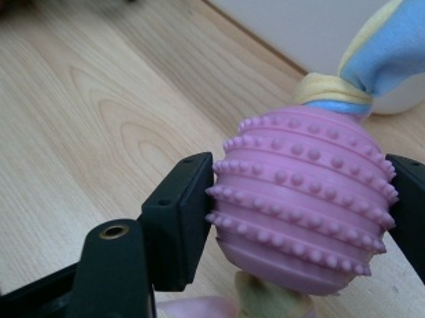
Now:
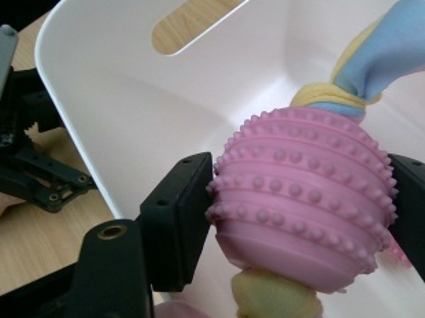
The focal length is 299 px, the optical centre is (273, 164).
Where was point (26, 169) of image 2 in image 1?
out of view
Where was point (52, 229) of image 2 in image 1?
[34, 37]
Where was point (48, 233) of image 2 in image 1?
[29, 40]
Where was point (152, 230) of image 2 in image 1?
on the gripper
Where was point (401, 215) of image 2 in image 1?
on the gripper
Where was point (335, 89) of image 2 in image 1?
moved
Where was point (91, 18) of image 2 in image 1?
out of view
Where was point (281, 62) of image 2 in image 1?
out of view
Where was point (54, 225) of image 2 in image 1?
[36, 34]
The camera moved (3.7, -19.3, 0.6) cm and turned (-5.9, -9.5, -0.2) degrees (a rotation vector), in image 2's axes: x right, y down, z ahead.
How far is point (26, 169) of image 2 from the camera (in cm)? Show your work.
Same point in image 1: out of view, so can't triangulate
Depth: about 21.3 cm
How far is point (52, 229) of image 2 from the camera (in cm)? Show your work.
Same point in image 1: (34, 37)
Lens distortion: small
With the camera's turn undone = (34, 37) rotated by (5.9, 9.5, 0.2) degrees = (98, 15)
Shift in y = 15 - 229 = -214 px
Pixels from centre = 15 - 164 = -149 px
Depth = (focal length * move down - pixels from centre * move ahead) / shift = (299 * (-19.3) - (-149) * 0.6) / (-214) = (-5770.7 - (-89.4)) / (-214) = -5681.3 / (-214) = 26.5 cm
